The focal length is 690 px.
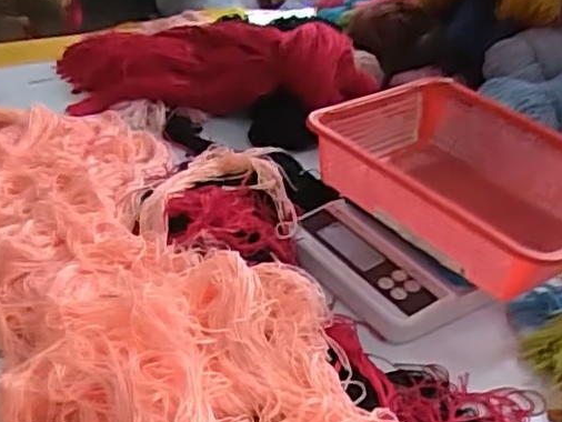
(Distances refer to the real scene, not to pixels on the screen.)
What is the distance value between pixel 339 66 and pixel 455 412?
447 millimetres

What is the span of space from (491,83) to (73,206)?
456 mm

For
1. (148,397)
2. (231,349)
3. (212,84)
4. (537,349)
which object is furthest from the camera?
(212,84)

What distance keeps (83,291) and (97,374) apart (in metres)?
0.100

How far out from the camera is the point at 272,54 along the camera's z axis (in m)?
0.789

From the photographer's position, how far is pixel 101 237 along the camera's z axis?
1.782 ft

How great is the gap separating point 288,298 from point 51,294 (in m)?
0.174

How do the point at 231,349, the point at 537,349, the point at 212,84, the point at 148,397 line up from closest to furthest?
the point at 148,397, the point at 231,349, the point at 537,349, the point at 212,84

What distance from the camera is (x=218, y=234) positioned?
563mm

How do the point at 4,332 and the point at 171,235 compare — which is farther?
the point at 171,235

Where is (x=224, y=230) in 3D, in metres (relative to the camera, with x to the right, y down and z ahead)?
(-0.047, 0.016, 0.567)

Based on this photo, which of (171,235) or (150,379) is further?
(171,235)

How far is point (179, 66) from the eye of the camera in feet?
2.703

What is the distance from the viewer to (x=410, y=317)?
55.6 centimetres

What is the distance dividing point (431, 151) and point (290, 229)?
19.5cm

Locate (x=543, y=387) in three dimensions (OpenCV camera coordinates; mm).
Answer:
(197, 135, 544)

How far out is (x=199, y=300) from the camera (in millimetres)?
477

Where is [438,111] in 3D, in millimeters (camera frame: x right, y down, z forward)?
(153, -97, 728)

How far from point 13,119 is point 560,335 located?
57.8 cm

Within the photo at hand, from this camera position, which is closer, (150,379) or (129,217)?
(150,379)

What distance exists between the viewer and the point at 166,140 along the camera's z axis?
0.761 meters

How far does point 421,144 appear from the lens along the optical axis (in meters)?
0.736

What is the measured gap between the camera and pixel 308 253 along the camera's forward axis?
60.9 centimetres
